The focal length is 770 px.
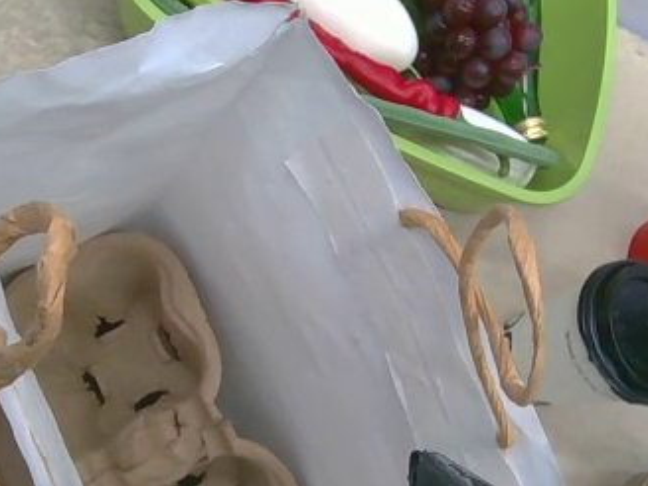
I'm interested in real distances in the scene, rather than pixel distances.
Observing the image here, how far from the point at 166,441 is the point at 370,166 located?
15.9cm

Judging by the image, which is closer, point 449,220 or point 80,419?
point 80,419

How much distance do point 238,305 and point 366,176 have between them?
11.5 centimetres

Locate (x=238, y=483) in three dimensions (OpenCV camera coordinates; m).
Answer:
(-0.042, 0.118, 0.367)

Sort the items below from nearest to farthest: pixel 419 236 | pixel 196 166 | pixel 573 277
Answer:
pixel 419 236
pixel 196 166
pixel 573 277

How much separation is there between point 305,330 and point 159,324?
0.330 feet

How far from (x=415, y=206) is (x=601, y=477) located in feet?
1.39

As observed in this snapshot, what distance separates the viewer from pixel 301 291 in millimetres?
302

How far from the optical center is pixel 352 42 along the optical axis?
51.1 centimetres

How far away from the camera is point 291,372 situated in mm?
329

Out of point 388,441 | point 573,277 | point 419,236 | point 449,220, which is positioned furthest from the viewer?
point 573,277

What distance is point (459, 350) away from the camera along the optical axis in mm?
244

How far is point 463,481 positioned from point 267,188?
186 mm

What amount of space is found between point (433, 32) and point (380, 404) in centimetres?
32.2

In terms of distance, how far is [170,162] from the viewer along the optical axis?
0.32 meters

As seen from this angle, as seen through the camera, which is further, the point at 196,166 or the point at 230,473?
the point at 230,473

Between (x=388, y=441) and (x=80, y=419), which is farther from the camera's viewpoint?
(x=80, y=419)

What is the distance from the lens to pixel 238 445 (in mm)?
337

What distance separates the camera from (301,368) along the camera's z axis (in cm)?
32.2

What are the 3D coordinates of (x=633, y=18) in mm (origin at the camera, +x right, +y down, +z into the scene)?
(272, -197, 753)

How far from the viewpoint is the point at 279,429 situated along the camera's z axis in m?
0.35

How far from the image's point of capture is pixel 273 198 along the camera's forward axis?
0.29m

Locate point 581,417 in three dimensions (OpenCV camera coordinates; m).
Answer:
(0.191, 0.131, 0.589)
